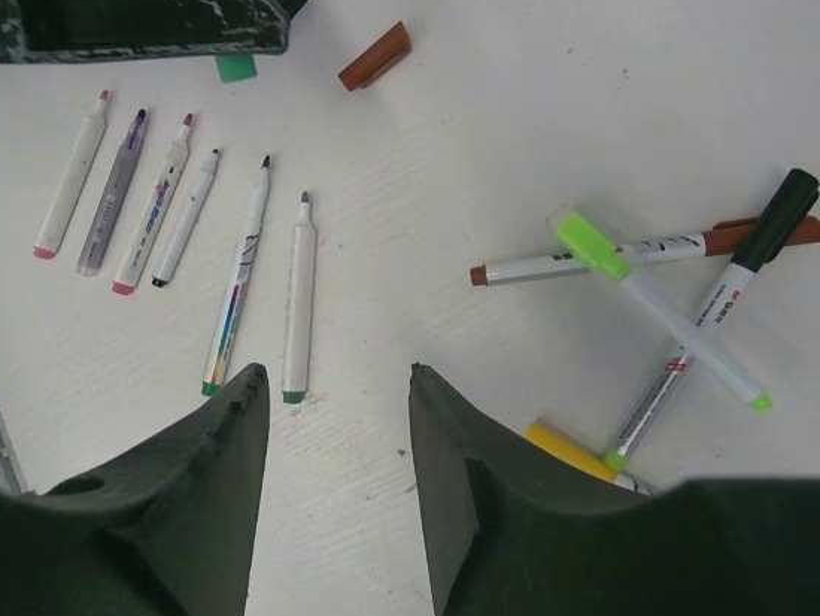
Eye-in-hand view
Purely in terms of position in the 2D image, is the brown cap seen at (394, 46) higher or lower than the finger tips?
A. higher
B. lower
A
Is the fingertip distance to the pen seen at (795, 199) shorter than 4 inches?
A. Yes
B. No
B
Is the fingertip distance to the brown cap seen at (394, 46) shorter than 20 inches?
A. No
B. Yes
B
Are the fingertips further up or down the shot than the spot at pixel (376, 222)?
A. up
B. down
B
